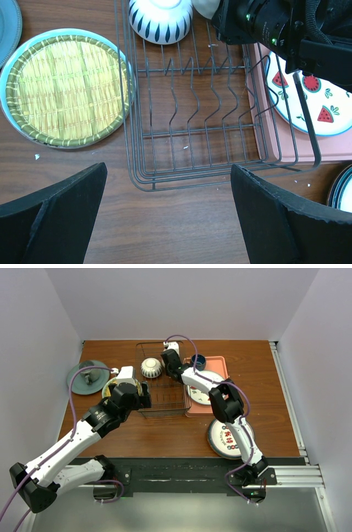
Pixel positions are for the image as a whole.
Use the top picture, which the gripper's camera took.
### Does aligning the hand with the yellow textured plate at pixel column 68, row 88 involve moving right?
No.

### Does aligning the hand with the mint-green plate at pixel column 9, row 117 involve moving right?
No.

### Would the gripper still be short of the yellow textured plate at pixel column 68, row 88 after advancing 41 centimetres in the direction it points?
No.

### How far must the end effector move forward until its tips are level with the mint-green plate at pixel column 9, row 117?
Close to 14 centimetres.

